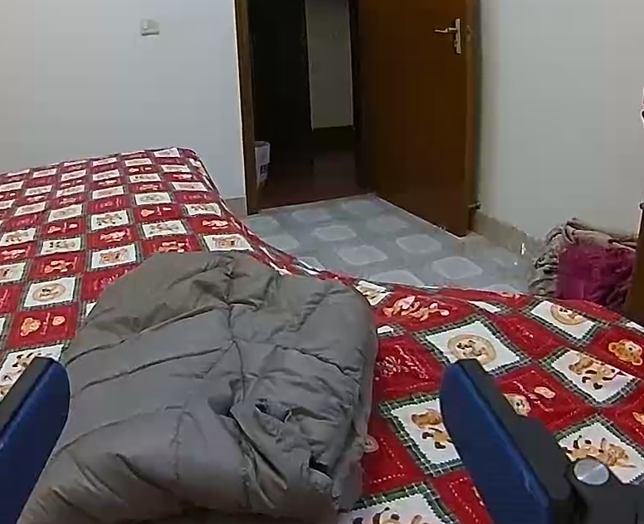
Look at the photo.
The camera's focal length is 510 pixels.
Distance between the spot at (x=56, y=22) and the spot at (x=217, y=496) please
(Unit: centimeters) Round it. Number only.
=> 240
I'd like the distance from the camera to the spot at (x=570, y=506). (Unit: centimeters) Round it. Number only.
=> 8
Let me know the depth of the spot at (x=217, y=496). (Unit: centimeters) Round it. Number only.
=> 26
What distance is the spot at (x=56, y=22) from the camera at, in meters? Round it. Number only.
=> 1.95
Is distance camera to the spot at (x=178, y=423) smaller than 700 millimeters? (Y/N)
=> Y
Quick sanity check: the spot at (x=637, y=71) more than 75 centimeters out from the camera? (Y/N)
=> Y
